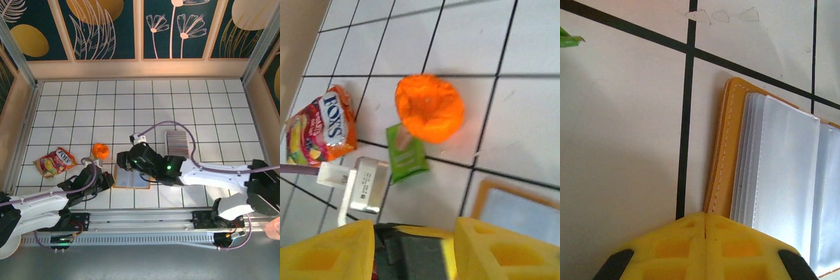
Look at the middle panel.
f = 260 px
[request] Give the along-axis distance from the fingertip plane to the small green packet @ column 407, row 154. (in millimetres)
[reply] I'd say 184 mm.
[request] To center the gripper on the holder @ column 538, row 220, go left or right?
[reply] Looks like right.
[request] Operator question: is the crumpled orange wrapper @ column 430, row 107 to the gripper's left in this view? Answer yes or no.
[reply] No.
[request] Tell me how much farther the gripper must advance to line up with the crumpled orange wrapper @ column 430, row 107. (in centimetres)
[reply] 16.7 cm along the approach axis.
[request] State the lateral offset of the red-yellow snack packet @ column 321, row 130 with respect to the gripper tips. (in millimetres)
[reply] That's 124 mm left.
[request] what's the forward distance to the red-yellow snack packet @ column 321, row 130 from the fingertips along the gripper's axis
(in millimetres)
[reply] Approximately 261 mm.
